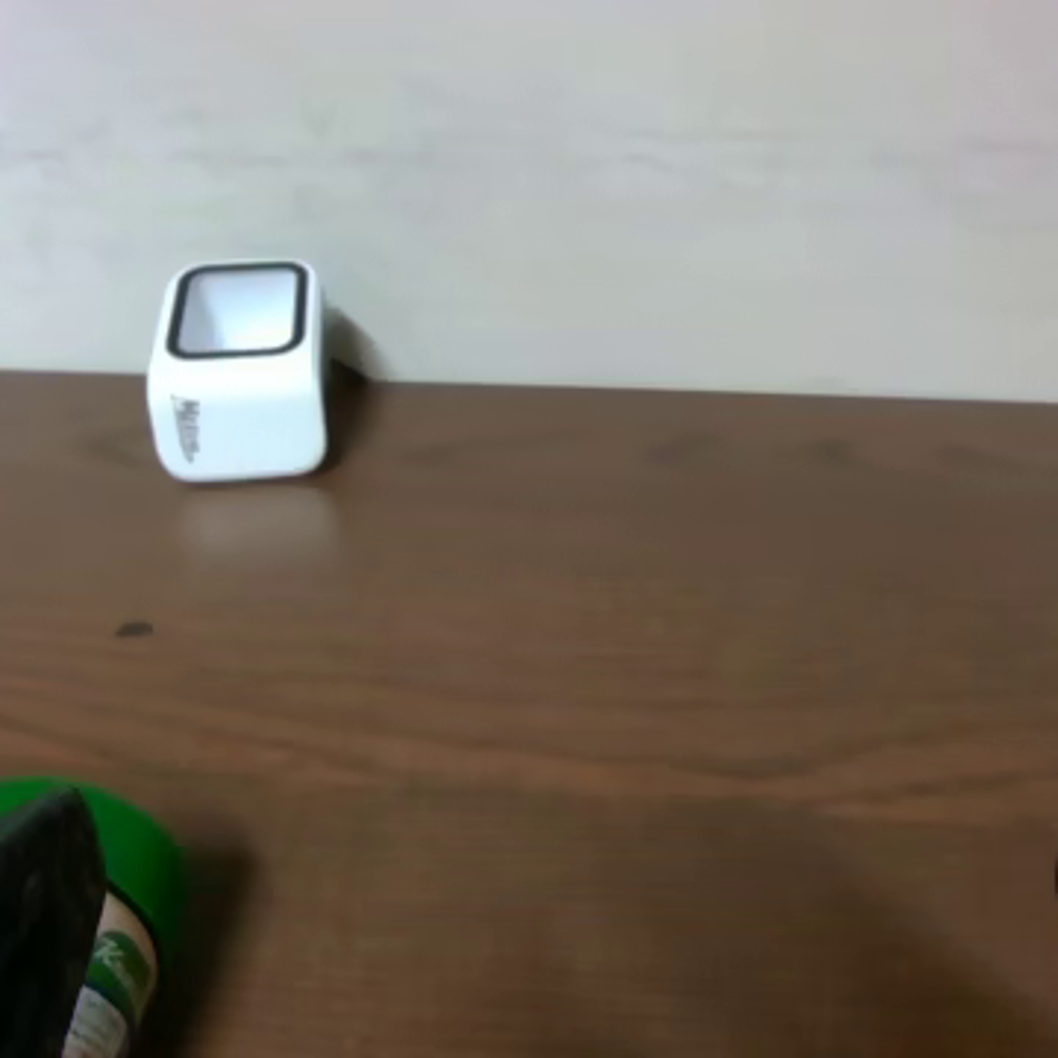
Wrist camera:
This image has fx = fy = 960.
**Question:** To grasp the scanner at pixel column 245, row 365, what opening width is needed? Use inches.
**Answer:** 3.5 in.

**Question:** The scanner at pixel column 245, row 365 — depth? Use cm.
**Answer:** 48.5 cm.

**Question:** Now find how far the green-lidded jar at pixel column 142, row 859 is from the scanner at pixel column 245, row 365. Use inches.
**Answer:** 11.9 in.

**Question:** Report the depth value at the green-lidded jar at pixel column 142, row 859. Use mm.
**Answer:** 238 mm.

